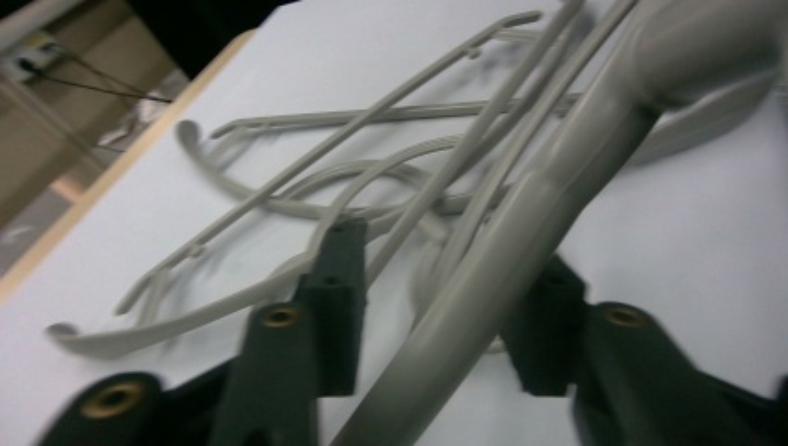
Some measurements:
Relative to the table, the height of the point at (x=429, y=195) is 19 mm.
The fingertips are 80 mm off the table.
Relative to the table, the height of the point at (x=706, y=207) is 0 mm.
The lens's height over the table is 169 mm.
